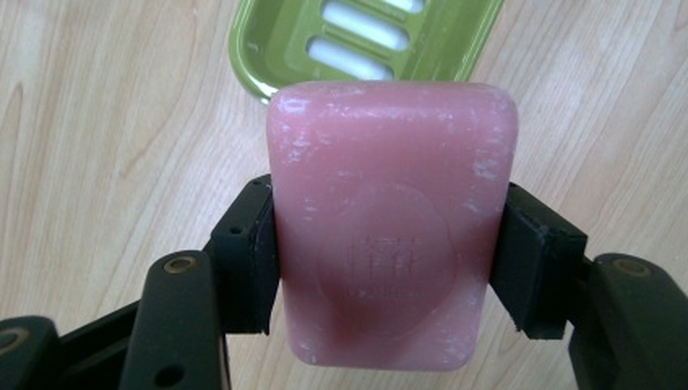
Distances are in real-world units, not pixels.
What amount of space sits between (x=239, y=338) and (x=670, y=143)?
0.250 m

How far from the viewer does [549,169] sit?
7.11 inches

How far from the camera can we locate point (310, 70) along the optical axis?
0.158 m

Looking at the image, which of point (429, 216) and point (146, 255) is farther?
point (146, 255)

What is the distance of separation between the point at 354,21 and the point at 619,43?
129mm

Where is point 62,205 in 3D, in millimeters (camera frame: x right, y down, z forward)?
(-145, 5, 179)

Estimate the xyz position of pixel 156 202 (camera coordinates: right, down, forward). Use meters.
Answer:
(-0.096, 0.004, 0.180)

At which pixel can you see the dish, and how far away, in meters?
[357, 38], 0.158 meters

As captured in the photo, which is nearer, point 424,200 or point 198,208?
point 424,200

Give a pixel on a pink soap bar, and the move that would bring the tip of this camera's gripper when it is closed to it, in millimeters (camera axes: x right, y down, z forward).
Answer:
[390, 226], offset (0, 5, -37)

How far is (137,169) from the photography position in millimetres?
176

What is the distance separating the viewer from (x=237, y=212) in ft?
0.255

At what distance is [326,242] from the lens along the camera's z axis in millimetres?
77

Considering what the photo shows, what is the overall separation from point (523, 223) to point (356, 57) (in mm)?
115

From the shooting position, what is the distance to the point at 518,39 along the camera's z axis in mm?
168

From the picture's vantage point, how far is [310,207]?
75mm

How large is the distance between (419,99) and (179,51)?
14.2 centimetres

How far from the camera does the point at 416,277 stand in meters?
0.078

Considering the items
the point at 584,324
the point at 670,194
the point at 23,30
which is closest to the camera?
the point at 584,324
